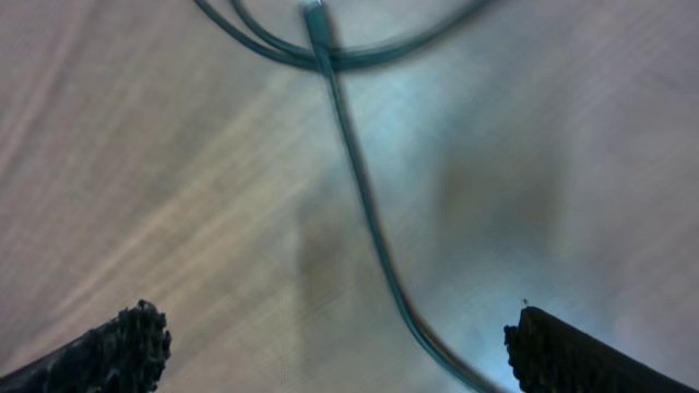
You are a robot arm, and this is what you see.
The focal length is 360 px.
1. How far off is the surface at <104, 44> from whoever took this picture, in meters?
0.204
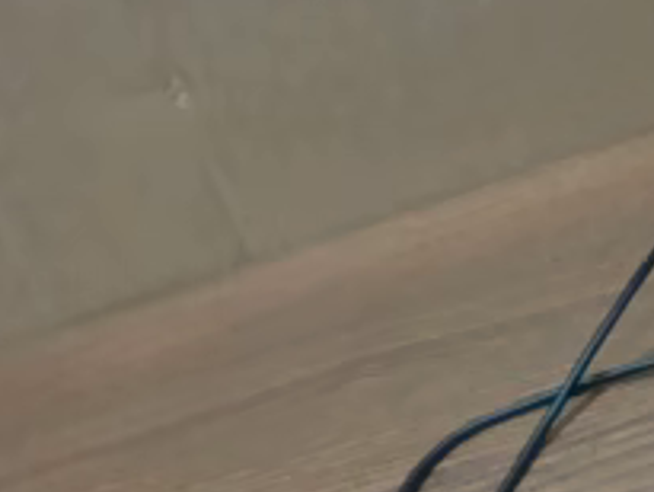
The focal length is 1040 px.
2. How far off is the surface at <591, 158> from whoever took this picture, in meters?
0.606
